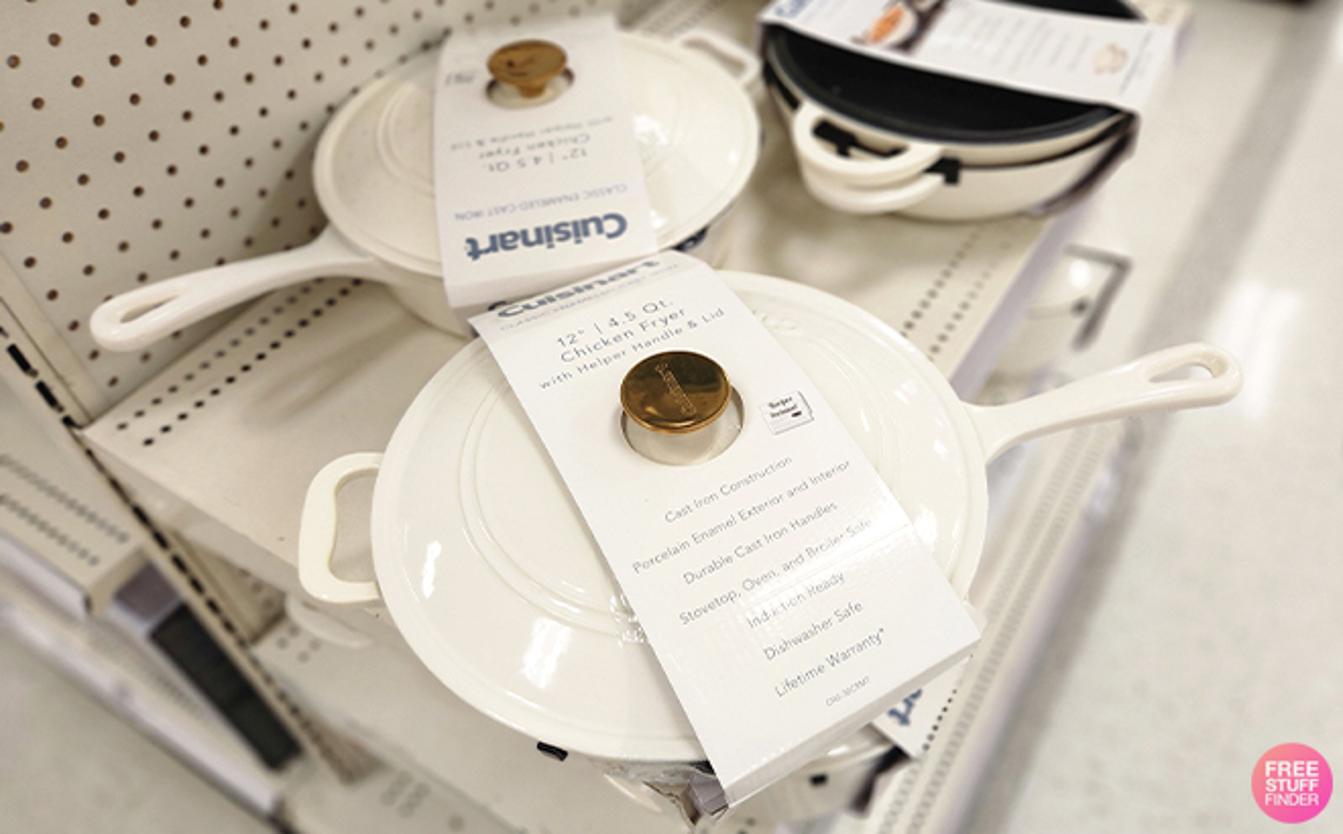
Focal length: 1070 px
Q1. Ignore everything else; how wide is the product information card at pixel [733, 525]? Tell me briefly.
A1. 14.2 centimetres, roughly.

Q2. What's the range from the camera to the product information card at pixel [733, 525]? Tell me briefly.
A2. About 55.9 centimetres.

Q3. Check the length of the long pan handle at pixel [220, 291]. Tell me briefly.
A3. Best guess, 17.9 centimetres.

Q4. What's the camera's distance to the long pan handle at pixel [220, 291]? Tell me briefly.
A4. Somewhere near 66.6 centimetres.

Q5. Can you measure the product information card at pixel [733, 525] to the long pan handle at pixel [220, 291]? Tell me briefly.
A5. Roughly 35.6 centimetres in a straight line.

